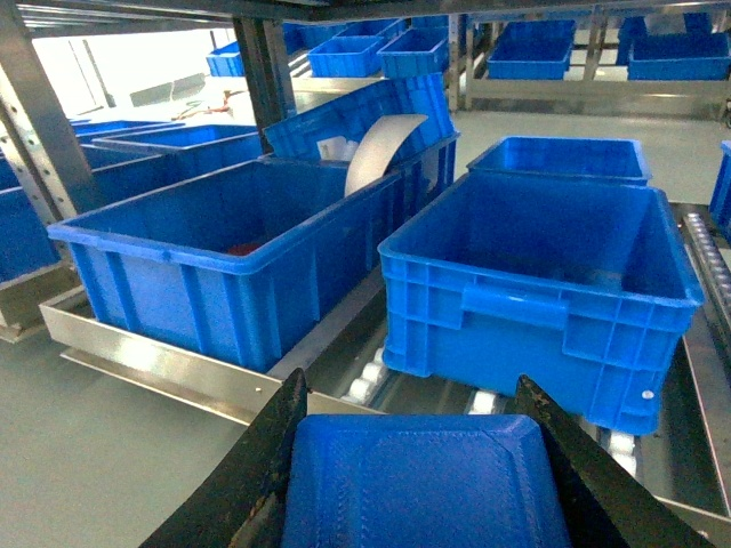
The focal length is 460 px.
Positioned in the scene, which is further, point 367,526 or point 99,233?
point 99,233

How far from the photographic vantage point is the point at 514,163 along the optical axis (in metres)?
1.234

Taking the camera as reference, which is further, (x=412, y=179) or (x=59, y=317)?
(x=412, y=179)

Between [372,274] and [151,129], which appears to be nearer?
[372,274]

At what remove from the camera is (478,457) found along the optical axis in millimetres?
75

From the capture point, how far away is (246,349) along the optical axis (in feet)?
1.874

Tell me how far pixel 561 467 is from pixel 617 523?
0.034 ft

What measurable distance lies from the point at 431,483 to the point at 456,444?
0.011 metres

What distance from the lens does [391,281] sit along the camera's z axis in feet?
1.742

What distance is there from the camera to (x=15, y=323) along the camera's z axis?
82.8cm

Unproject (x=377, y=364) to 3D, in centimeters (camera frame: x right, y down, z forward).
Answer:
(0.5, 10.9, 61.0)

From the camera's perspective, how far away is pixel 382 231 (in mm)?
866

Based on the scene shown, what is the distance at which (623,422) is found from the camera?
48.1cm

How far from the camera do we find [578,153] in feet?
3.801

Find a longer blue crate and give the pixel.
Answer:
[216, 251]

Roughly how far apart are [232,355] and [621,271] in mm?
671

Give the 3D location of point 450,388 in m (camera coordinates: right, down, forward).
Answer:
(0.098, 0.135, 0.584)

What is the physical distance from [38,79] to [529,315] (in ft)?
2.568
